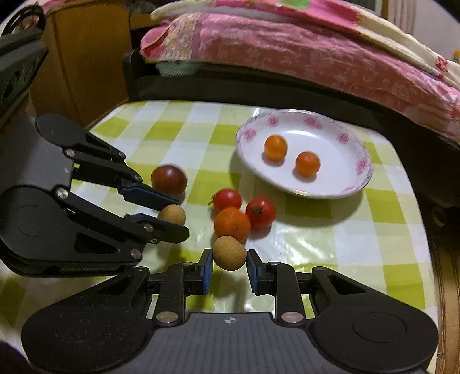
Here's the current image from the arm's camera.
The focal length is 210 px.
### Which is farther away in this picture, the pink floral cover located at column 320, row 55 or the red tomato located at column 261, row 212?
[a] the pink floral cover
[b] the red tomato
[a] the pink floral cover

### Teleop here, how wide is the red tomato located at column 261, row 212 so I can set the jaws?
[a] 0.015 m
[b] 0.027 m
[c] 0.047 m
[b] 0.027 m

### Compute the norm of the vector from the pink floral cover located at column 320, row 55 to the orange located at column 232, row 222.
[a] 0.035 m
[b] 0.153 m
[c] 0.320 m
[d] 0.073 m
[c] 0.320 m

